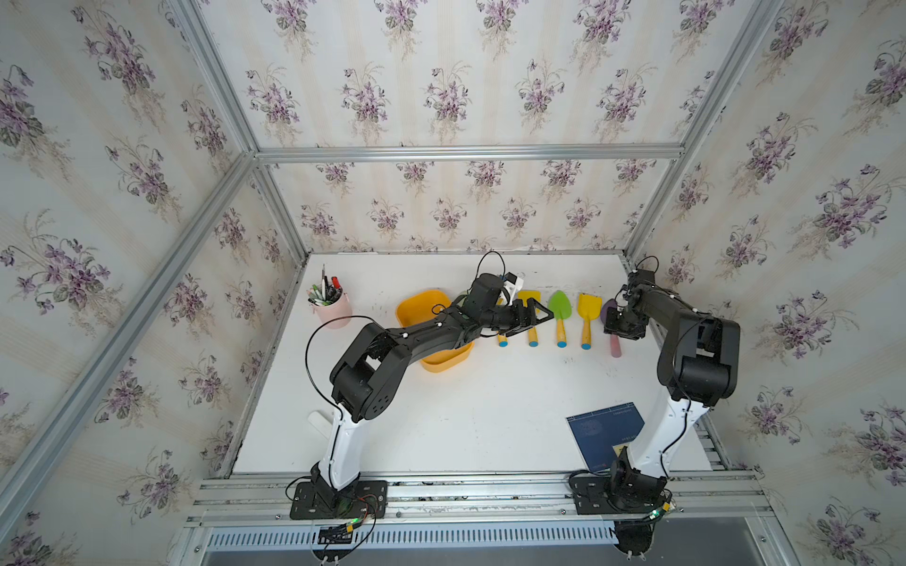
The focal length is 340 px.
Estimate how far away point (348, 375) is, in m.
0.541
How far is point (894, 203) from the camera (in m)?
0.569
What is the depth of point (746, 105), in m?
0.798
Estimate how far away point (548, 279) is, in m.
1.166
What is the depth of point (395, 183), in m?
1.063
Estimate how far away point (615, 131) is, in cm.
95.7
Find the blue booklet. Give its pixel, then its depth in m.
(594, 433), 0.835 m
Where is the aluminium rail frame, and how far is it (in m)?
(486, 514), 0.739 m
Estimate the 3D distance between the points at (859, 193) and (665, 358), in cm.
46.5
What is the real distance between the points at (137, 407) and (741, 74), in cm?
144.5
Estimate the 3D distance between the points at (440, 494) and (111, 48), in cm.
103.6
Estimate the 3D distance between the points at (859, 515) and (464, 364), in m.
0.788
